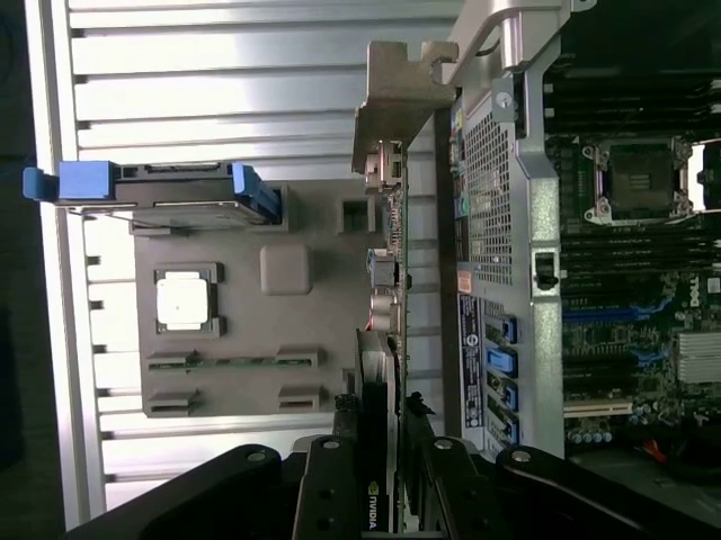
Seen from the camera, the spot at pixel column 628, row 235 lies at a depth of 39 centimeters.
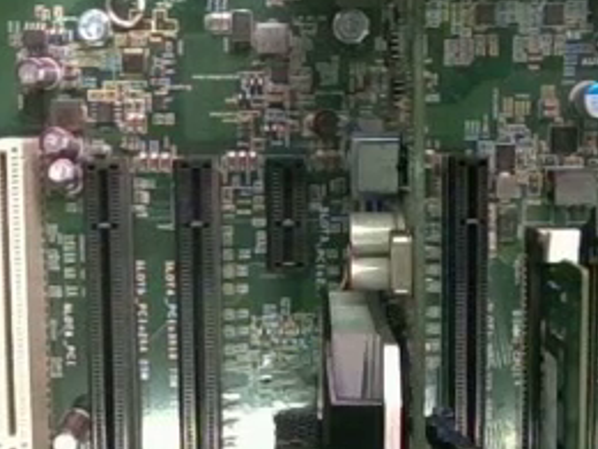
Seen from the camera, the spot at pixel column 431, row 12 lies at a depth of 21 centimeters.
